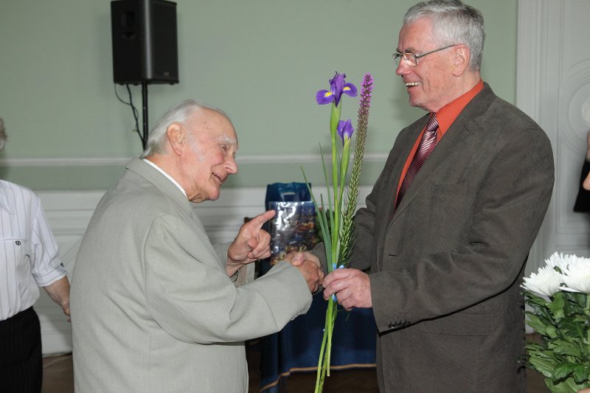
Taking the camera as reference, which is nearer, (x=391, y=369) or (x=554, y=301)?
(x=554, y=301)

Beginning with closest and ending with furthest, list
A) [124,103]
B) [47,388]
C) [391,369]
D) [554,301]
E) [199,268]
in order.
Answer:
1. [554,301]
2. [199,268]
3. [391,369]
4. [47,388]
5. [124,103]

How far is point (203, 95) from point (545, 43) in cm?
252

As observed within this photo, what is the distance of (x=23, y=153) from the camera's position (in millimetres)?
4676

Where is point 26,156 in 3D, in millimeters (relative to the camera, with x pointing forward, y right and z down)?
(4676, -1916, -284)

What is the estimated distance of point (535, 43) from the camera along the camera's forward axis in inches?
189

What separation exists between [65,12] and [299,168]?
78.1 inches

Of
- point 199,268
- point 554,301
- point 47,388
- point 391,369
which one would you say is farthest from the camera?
point 47,388

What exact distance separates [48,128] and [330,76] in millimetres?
2055

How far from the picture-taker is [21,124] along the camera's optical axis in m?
4.66

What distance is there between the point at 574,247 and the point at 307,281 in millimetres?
3574

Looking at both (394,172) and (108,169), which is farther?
(108,169)

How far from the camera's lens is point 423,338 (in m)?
1.93

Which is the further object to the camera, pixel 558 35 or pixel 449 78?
pixel 558 35

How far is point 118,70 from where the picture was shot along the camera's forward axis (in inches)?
169

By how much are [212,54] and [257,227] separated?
2.85m

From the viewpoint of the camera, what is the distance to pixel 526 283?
56.2 inches

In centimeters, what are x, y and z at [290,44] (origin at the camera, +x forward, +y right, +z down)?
(474, -3, -110)

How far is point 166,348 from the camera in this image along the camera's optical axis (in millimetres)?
1629

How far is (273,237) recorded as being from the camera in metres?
3.33

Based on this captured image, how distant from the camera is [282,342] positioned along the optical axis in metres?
3.28

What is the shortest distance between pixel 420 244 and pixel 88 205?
331 cm

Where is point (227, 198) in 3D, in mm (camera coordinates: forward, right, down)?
(4719, -486, 16)
